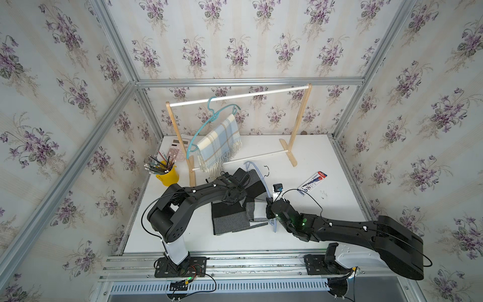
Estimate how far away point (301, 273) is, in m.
0.733
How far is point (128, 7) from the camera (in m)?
0.736
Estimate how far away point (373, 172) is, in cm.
95.4
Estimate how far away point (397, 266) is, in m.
0.436
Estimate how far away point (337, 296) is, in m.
0.685
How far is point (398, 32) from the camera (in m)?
0.784
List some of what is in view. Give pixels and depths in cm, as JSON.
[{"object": "blue cream plaid scarf", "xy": [221, 147], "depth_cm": 91.5}]
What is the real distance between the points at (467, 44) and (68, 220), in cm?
139.3
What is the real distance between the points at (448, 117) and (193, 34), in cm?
102.4
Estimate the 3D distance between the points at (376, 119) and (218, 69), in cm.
84.1
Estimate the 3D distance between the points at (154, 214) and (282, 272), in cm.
56.8
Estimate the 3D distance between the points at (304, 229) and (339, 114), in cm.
84.5
